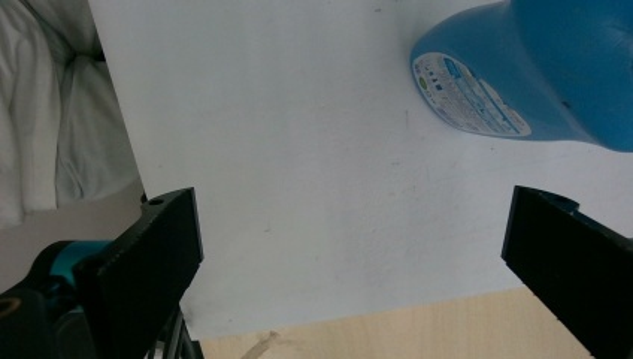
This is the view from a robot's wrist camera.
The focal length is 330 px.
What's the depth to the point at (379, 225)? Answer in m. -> 0.294 m.
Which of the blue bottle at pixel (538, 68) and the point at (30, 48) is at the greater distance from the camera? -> The point at (30, 48).
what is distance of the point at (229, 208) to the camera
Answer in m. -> 0.288 m.
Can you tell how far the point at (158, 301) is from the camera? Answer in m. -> 0.076 m.
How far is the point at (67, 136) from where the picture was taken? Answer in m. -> 0.373 m.
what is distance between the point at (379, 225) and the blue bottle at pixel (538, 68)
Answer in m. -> 0.190 m.
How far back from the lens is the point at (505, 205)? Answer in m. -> 0.293 m.
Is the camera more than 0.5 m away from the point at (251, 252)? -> No.
